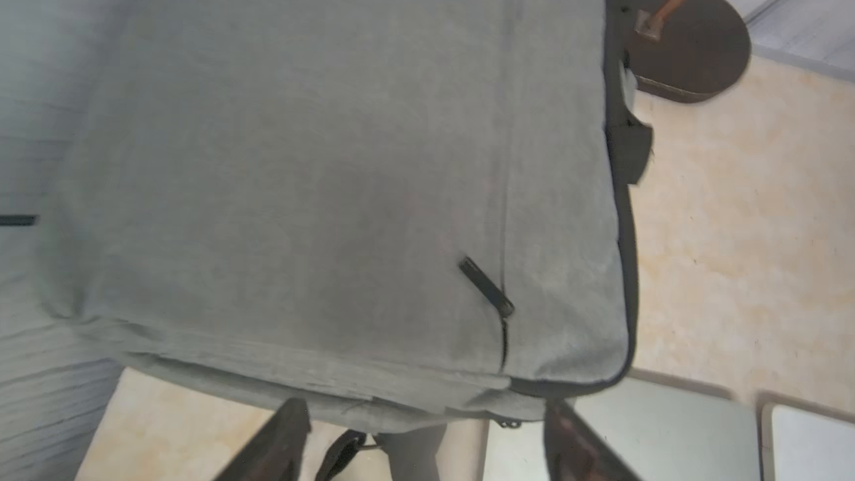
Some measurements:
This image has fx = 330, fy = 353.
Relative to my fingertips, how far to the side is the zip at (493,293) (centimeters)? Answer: 4.5 cm to the right
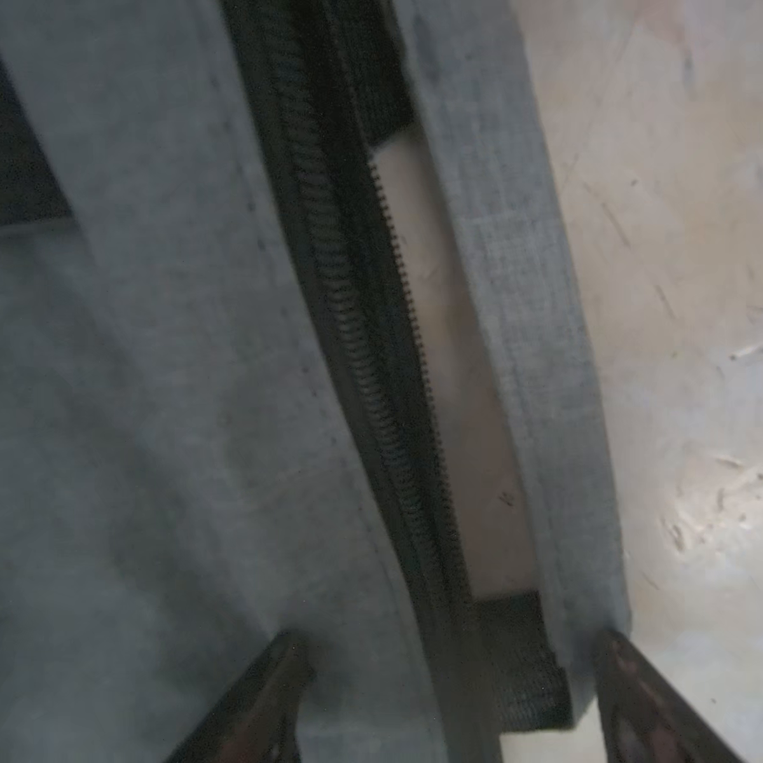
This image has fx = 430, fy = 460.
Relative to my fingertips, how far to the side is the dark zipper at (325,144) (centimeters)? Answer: 1.7 cm to the left
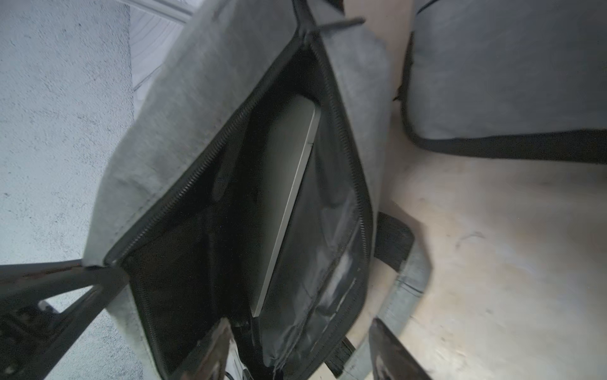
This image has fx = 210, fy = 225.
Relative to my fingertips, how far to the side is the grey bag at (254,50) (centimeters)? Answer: 2.2 cm to the left
